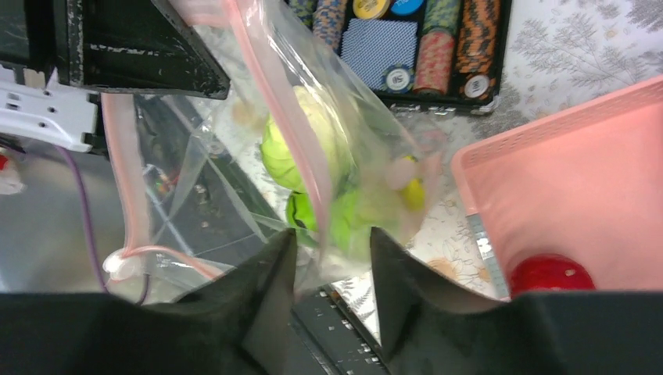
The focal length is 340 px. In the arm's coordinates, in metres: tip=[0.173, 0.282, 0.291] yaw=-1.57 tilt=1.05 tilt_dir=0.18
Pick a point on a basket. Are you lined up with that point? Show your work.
Basket: pixel (560, 179)
Where the gripper would land if it went straight down: (403, 237)
Offset right in the picture ≈ 0.175 m
Offset up in the picture ≈ 0.064 m
Picture right, in the arm's axes = (cos(yaw), sin(yaw)) = (cos(-1.57), sin(-1.57)) = (0.001, -1.000)
Picture up, in the arm's axes = (-sin(yaw), cos(yaw)) = (1.000, 0.001)
Move = offset right × picture right + offset up × picture up = 0.175 × (0.001, -1.000) + 0.064 × (1.000, 0.001) = (0.064, -0.175) m
Target = tip + move = (0.173, 0.282) + (0.064, -0.175) = (0.237, 0.107) m
Distance to move = √(0.064² + (-0.175)²) = 0.186 m
Lined up (within 0.02 m)? 0.186 ≥ 0.02, so no
